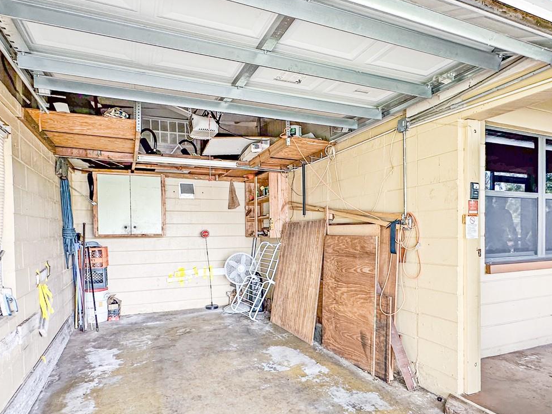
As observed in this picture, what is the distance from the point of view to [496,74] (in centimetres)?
243

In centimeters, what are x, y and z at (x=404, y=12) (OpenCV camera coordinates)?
(58, -85, 165)

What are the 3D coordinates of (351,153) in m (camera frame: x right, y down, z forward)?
(0.87, -0.58, 4.10)

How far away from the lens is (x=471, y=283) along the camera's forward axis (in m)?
2.61

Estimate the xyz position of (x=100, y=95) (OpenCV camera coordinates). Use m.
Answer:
(-1.41, -0.88, 3.12)

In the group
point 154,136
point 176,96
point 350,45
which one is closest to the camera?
point 350,45

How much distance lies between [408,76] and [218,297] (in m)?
4.92

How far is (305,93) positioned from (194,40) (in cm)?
116

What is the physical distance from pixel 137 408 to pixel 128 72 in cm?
250

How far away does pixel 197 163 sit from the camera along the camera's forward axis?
16.9 feet

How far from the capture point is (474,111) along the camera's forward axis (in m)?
2.58

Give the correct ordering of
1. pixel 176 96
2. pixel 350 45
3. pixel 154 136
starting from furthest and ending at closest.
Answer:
pixel 154 136, pixel 176 96, pixel 350 45

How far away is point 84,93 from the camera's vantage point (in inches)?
123

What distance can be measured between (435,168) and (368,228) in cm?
103

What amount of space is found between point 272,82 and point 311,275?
2.34 m

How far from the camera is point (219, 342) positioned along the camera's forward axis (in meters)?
4.30

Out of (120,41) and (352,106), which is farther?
(352,106)

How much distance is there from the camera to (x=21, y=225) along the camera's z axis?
9.74 feet

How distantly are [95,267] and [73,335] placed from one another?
3.28ft

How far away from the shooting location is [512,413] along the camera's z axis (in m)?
2.25

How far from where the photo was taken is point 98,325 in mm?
5271

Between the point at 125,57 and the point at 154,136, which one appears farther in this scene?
the point at 154,136

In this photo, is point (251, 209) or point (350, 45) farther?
point (251, 209)
